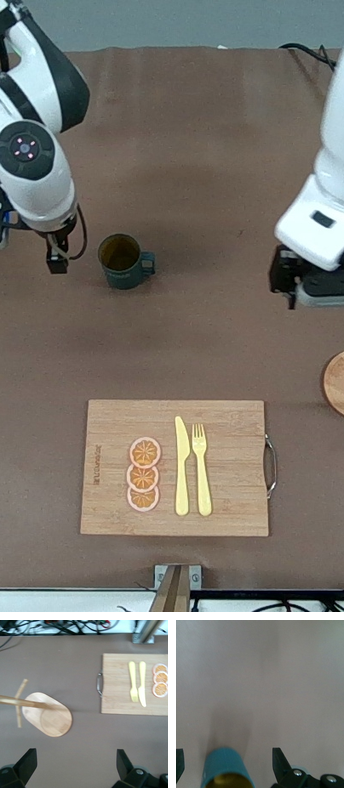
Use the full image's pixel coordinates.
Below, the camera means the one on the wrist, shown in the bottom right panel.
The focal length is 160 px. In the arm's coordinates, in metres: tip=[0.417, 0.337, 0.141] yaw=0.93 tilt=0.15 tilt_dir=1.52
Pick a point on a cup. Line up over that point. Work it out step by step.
Cup: at (226, 770)
Going straight down, the gripper lands at: (223, 722)
Offset right in the picture ≈ 0.000 m
Offset up in the picture ≈ -0.050 m
Picture right, in the arm's axes = (cos(yaw), sin(yaw)) = (cos(0.93), sin(0.93)) = (0.598, 0.802)
Picture up, in the arm's axes = (-sin(yaw), cos(yaw)) = (-0.802, 0.598)
Move = offset right × picture right + offset up × picture up = 0.000 × (0.598, 0.802) + (-0.050) × (-0.802, 0.598) = (0.040, -0.030) m
Target = tip + move = (0.417, 0.337) + (0.040, -0.030) = (0.457, 0.307) m
Distance to move = √(0.040² + (-0.030)²) = 0.050 m
Lined up to begin with (within 0.02 m)? 0.050 ≥ 0.02, so no
